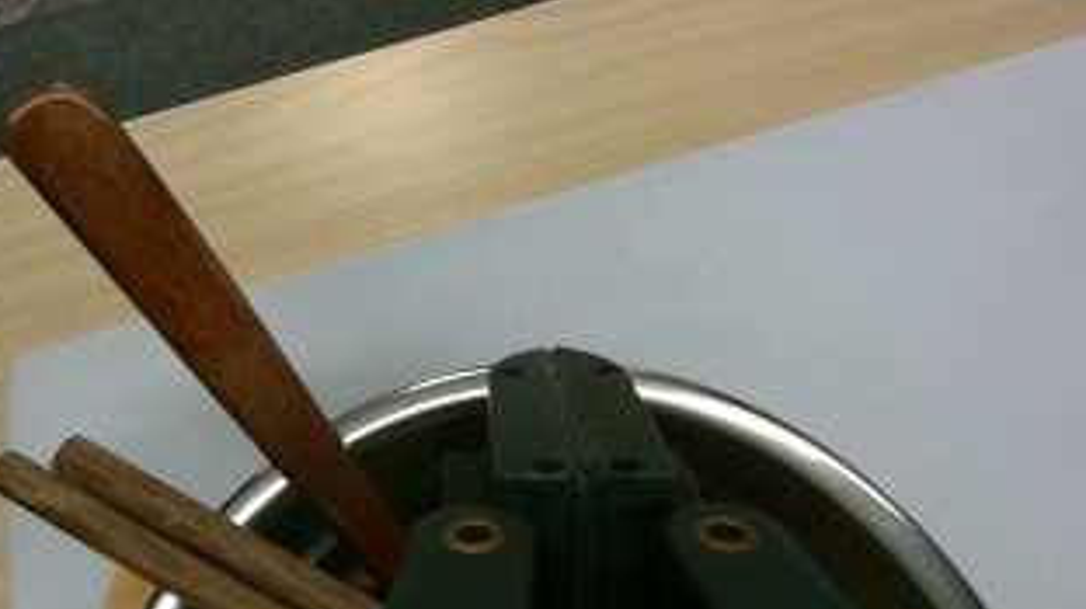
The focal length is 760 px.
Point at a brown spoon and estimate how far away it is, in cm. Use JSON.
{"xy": [74, 151], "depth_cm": 11.4}
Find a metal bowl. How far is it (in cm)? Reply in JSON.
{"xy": [753, 461], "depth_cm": 12.3}
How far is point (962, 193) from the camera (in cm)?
19.7
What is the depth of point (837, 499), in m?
0.117
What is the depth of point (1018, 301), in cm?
18.3
